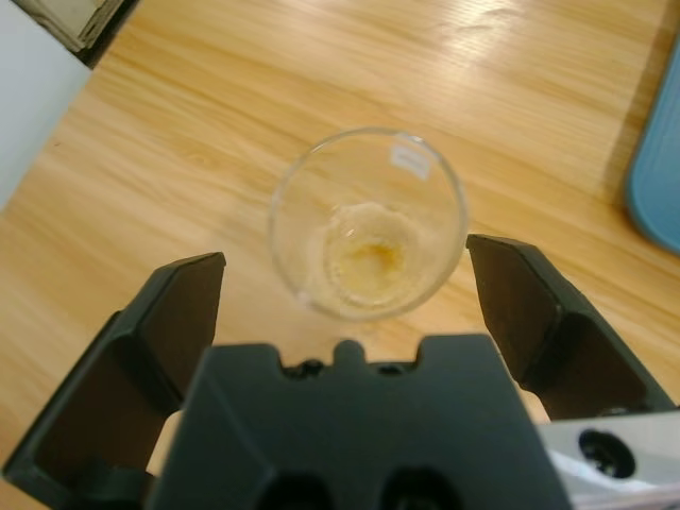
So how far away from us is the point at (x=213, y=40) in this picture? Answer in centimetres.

The depth is 24.2cm.

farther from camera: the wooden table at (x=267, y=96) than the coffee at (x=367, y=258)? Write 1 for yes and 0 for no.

1

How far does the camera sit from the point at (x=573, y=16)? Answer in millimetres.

201mm from the camera.

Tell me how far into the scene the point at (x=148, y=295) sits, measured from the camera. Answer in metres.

0.081m from the camera.

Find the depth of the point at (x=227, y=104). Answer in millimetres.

230mm, roughly.

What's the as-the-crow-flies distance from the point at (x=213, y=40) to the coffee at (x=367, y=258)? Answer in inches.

~8.4in

